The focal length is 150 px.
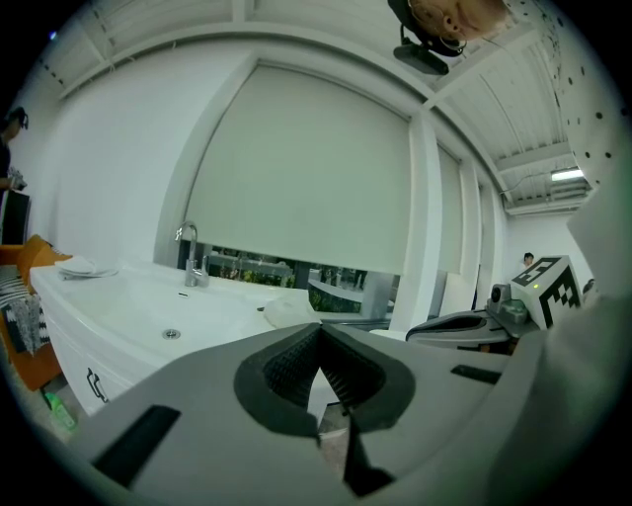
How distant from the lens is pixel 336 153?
883 mm

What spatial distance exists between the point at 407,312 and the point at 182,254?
5.144ft

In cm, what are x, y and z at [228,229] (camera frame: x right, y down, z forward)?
(-48.1, -11.6, 73.7)

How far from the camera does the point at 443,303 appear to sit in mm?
1467

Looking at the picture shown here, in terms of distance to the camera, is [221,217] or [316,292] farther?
[316,292]

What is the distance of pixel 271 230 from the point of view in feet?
2.612

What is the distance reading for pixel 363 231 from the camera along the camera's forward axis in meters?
0.948

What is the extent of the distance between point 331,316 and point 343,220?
35.31 inches

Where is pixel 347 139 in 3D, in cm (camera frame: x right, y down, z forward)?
(21.1, -78.9, 90.2)

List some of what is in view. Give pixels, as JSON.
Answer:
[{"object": "sink", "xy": [148, 306]}]

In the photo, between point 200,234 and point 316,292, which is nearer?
point 200,234

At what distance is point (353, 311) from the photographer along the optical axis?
151.9cm

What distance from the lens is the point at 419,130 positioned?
39.55 inches

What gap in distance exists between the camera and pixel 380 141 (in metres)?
0.980

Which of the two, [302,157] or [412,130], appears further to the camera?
[412,130]

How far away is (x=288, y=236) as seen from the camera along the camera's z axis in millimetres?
823

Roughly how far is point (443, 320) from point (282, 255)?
761 mm

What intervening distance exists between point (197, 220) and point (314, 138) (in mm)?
870
